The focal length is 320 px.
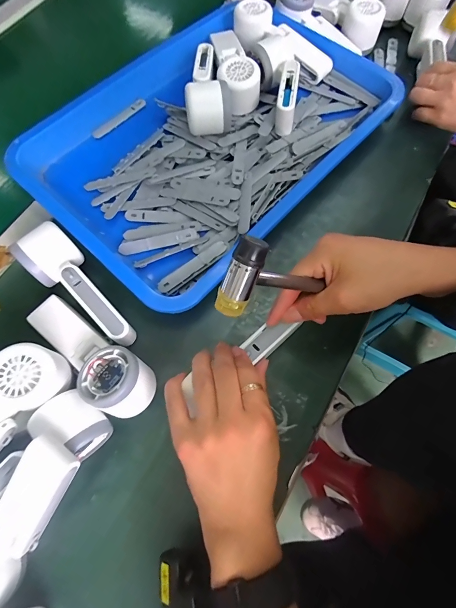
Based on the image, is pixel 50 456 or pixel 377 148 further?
pixel 377 148

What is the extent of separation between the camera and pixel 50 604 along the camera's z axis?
28.0cm

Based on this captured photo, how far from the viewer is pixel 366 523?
613mm

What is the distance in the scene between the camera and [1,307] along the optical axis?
0.380 m

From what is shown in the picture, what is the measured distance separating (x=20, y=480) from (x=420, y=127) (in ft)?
2.053

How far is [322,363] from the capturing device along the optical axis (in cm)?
35.0

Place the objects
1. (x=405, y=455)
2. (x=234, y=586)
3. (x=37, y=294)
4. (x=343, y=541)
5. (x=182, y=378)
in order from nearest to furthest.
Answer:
(x=234, y=586) → (x=182, y=378) → (x=37, y=294) → (x=405, y=455) → (x=343, y=541)

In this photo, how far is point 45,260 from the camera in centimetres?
34.4

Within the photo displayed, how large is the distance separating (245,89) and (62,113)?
0.248m

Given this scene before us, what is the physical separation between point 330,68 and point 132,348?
495 mm

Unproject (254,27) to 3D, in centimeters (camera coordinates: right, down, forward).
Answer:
(3.9, -40.9, 47.9)

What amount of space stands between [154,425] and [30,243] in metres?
0.234

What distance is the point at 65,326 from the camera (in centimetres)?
34.2

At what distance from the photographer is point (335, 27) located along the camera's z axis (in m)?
0.506

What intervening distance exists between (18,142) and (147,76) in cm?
20.9

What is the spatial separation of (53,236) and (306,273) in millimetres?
272

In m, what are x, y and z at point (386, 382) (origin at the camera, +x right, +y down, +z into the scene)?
(0.524, 0.261, 1.044)

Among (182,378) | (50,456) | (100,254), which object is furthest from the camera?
(100,254)

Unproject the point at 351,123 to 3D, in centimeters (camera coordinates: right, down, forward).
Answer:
(16.9, -24.6, 43.8)

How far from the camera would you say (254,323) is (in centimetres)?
36.4

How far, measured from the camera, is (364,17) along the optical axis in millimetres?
482

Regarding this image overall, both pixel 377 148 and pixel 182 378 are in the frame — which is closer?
pixel 182 378

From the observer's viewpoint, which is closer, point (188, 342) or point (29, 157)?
point (188, 342)
